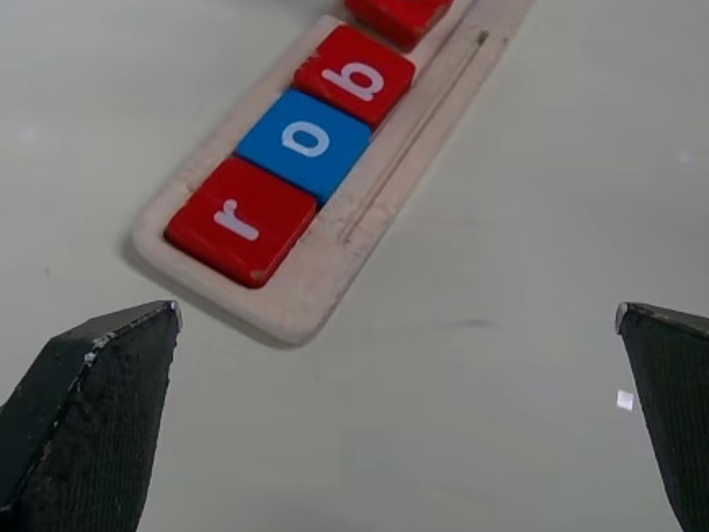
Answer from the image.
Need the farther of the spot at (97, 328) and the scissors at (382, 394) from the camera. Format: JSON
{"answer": null}
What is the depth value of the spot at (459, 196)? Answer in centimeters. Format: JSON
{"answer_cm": 19.5}
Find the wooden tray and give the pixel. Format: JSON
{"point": [307, 301]}
